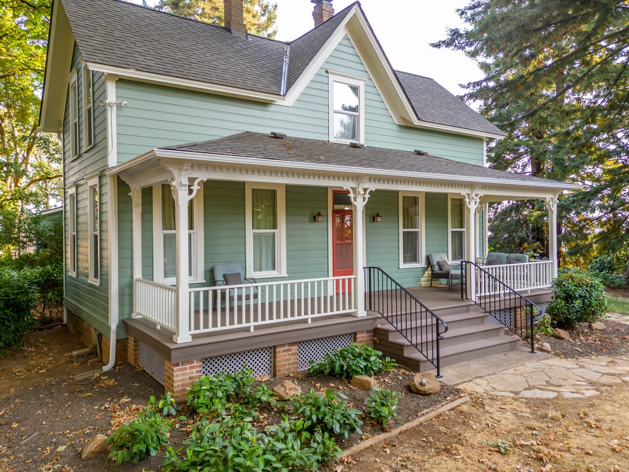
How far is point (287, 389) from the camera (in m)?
5.484
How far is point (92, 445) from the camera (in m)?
4.285
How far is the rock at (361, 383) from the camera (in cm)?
588.3
